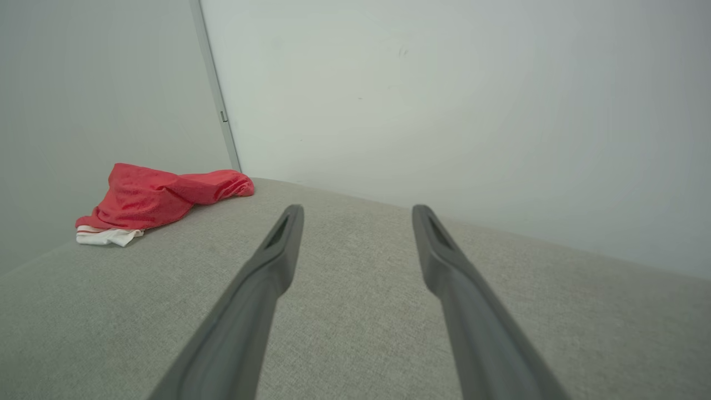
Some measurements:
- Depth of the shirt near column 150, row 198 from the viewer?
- About 413 mm
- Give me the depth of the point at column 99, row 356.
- About 233 mm
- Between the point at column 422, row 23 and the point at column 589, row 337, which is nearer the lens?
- The point at column 589, row 337
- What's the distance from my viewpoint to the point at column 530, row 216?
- About 527 mm
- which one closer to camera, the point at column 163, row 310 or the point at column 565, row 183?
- The point at column 163, row 310
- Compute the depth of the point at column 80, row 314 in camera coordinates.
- About 279 mm
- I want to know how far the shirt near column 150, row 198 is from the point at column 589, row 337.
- About 566 mm
